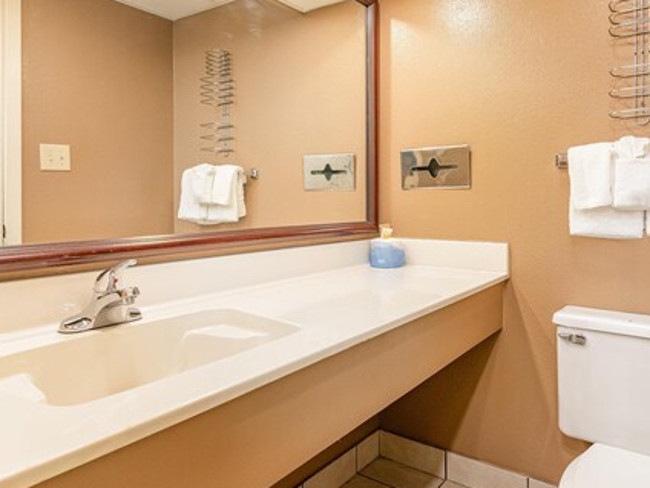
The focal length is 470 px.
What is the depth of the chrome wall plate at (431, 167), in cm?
183.5
